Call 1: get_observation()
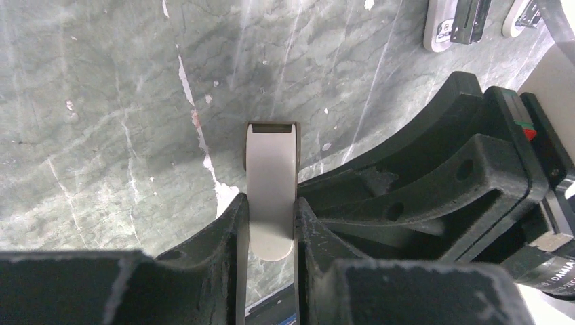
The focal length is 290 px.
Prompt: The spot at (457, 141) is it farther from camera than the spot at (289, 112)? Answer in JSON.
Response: {"answer": false}

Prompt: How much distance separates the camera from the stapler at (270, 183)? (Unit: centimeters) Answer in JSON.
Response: {"answer_cm": 13.1}

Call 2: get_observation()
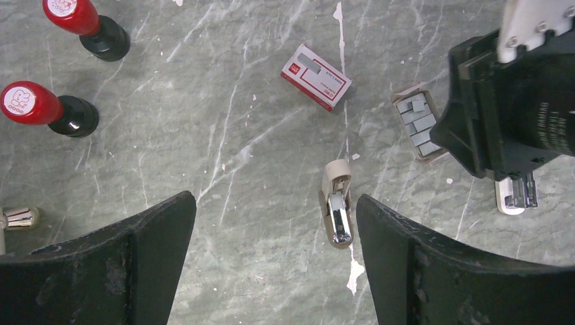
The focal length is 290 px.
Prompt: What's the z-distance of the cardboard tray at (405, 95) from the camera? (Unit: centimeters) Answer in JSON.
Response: {"answer_cm": 33.2}

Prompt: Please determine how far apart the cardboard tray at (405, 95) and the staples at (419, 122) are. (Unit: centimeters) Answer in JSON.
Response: {"answer_cm": 3.4}

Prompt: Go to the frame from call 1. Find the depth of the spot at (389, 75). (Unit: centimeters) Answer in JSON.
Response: {"answer_cm": 21.4}

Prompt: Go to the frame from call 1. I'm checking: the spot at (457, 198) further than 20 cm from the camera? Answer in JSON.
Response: {"answer": false}

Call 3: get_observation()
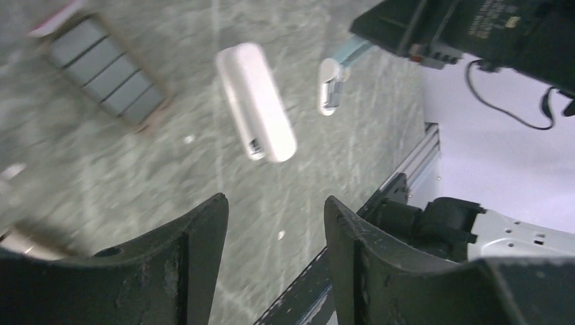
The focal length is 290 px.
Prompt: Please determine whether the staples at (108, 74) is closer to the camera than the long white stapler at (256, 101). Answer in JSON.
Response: {"answer": true}

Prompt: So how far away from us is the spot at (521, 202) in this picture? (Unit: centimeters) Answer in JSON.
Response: {"answer_cm": 62.2}

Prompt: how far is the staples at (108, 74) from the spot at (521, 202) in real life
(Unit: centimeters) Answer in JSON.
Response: {"answer_cm": 77.1}

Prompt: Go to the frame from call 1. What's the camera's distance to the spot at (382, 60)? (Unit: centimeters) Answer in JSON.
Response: {"answer_cm": 20.3}

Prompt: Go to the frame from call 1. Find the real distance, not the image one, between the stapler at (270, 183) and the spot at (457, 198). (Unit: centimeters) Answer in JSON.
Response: {"answer_cm": 7.2}

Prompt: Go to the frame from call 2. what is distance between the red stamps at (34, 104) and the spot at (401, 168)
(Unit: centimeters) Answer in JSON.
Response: {"answer_cm": 34.9}

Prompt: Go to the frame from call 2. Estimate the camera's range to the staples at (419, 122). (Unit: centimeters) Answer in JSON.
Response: {"answer_cm": 33.1}

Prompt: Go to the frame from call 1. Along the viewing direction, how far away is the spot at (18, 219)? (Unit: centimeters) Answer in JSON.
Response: {"answer_cm": 13.1}

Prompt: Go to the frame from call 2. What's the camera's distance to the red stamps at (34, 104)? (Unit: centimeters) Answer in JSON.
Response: {"answer_cm": 23.4}

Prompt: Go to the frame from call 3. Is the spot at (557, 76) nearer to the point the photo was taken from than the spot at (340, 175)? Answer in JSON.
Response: {"answer": true}

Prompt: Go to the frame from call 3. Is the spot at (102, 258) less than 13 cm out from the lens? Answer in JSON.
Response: {"answer": true}

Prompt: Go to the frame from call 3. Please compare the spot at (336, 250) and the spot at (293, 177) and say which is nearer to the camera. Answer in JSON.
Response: {"answer": "spot at (336, 250)"}

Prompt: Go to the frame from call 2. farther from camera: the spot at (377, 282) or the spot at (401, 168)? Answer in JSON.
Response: {"answer": "spot at (401, 168)"}

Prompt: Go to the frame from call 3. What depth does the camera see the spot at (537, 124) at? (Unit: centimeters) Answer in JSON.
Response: {"answer_cm": 53.5}

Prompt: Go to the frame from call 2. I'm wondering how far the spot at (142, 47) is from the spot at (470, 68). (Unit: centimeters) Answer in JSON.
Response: {"answer_cm": 31.0}

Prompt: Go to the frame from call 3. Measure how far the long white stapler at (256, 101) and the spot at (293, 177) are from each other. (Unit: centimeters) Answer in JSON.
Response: {"answer_cm": 12.8}

